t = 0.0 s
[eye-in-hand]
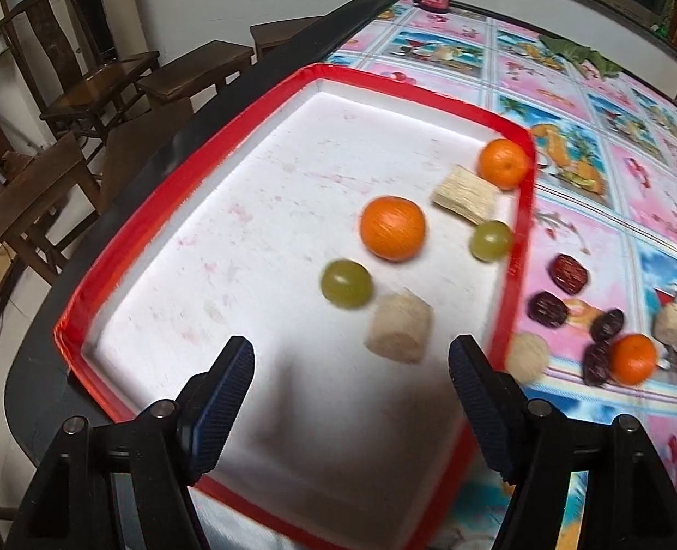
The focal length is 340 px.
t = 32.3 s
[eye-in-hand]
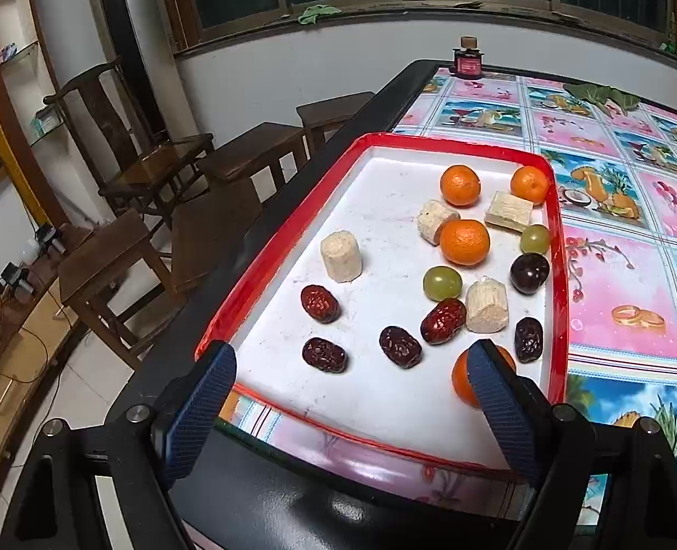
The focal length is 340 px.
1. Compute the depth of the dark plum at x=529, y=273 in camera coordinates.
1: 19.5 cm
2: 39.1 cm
1
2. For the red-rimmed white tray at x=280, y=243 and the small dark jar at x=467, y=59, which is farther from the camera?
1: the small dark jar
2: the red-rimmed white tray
1
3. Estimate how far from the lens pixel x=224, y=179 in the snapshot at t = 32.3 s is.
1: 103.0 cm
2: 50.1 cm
1
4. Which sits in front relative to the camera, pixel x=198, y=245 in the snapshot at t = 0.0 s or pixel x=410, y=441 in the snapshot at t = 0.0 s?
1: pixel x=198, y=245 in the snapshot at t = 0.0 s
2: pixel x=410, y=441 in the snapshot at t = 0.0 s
2
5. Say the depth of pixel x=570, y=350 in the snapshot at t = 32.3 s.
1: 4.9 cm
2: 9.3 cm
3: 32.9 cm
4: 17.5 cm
4
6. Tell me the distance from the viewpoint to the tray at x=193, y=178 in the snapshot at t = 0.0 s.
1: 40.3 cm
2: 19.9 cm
2
